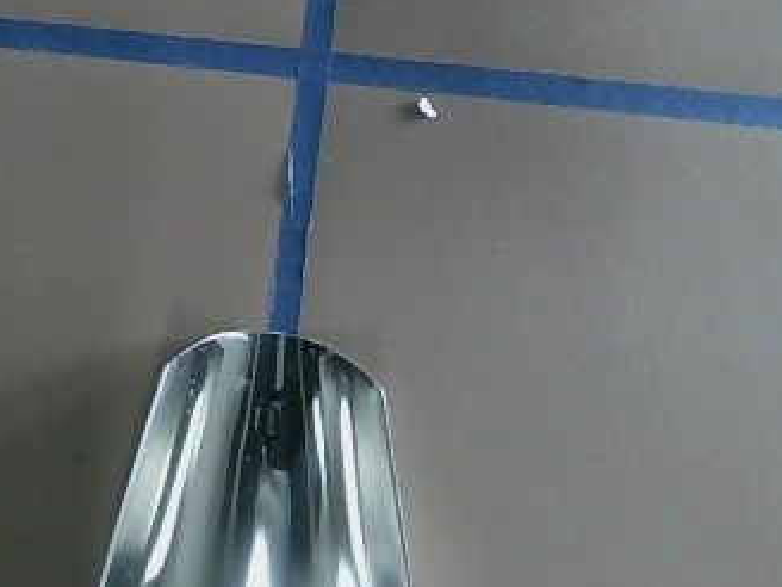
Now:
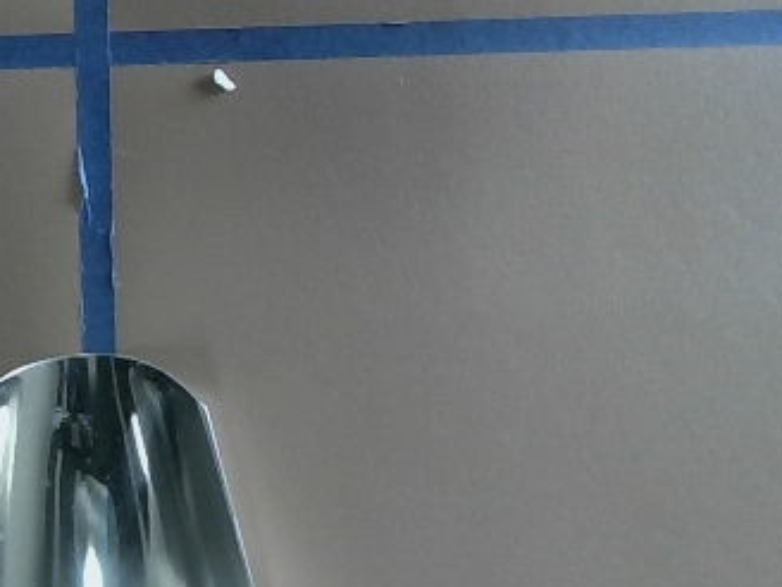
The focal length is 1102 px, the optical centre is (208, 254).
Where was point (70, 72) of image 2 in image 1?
[292, 82]
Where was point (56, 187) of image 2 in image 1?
[265, 181]
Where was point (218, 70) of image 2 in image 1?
[423, 98]
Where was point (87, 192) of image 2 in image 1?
[292, 189]
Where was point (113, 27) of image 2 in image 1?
[335, 48]
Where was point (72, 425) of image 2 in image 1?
[259, 393]
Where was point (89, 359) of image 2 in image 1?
[280, 336]
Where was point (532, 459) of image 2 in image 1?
[656, 482]
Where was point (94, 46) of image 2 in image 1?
[316, 63]
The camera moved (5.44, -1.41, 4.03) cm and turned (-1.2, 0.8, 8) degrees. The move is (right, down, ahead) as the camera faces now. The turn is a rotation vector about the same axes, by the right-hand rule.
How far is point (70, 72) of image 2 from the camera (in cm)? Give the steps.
Match in image 1: (292, 82)
Lens distortion: small
With the camera's turn undone = (292, 82) rotated by (1.2, -0.8, -8) degrees = (250, 50)
Disparity in x = 250 - 70 = 180 px
Pixels from centre = 250 - 208 = 42 px
Depth = (focal length * move right - pixels from centre * move ahead) / disparity = (1102 * 5.44 - 42 * 4.03) / 180 = (5994.88 - 169.26) / 180 = 5825.62 / 180 = 32.4 cm
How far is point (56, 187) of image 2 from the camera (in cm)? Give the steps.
Match in image 1: (265, 181)
Lens distortion: small
With the camera's turn undone = (265, 181) rotated by (1.2, -0.8, -8) degrees = (237, 152)
Disparity in x = 237 - 56 = 181 px
Pixels from centre = 237 - 208 = 29 px
Depth = (focal length * move right - pixels from centre * move ahead) / disparity = (1102 * 5.44 - 29 * 4.03) / 181 = (5994.88 - 116.87) / 181 = 5878.01 / 181 = 32.5 cm
